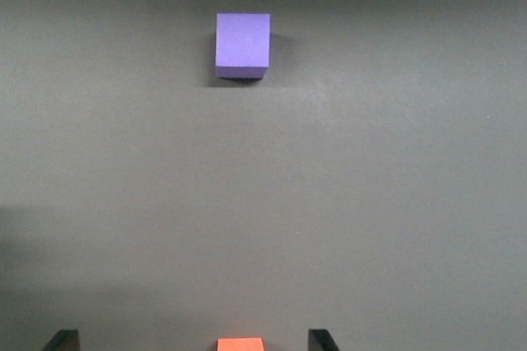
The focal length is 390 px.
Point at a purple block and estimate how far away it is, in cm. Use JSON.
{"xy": [241, 32], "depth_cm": 45.0}
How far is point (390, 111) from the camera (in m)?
0.51
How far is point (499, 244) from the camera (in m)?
0.52
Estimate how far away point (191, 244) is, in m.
0.53
